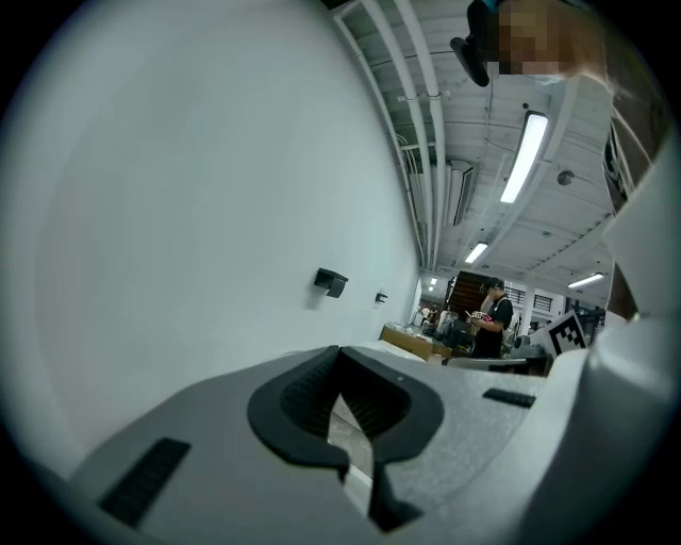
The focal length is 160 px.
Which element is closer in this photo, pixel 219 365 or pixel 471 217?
pixel 219 365

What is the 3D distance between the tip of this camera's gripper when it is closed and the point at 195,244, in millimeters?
533

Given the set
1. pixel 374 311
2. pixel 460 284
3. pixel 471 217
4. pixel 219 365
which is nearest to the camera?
pixel 219 365

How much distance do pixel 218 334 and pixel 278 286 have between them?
30.3cm

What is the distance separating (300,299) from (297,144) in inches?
28.60

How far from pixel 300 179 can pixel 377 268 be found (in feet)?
3.825

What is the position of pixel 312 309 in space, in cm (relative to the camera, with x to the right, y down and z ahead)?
(-15.9, 22.2, 89.2)

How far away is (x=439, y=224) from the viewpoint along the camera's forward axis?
7.715ft

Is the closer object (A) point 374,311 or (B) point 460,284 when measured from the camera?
(A) point 374,311

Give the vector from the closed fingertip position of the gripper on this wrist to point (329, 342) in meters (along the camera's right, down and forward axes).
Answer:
(-0.089, 0.478, 1.015)

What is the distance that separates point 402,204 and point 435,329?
4.779m

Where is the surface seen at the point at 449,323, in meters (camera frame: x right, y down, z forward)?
(3.255, 1.578, 4.135)

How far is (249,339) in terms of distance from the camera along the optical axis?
587 mm

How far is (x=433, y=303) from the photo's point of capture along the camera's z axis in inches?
232.92

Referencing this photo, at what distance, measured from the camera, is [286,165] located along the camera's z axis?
0.568m

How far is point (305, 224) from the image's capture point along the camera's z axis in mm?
727

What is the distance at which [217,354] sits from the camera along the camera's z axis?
47.5cm

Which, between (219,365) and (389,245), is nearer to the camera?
(219,365)

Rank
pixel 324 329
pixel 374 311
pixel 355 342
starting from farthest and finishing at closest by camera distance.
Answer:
pixel 374 311 > pixel 355 342 > pixel 324 329

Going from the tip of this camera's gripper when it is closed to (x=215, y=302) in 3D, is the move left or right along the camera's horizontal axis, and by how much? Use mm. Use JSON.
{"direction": "left", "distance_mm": 430}

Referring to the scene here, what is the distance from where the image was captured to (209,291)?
437mm

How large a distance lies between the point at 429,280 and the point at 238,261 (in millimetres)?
6452

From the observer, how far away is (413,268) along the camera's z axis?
141.71 inches

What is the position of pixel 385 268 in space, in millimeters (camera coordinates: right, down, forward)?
(528, -17, 1828)

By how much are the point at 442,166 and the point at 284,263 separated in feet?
6.052

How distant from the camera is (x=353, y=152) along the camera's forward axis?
2.950 feet

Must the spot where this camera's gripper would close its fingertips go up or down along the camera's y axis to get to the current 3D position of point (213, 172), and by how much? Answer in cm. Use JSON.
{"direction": "up", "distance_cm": 35.0}
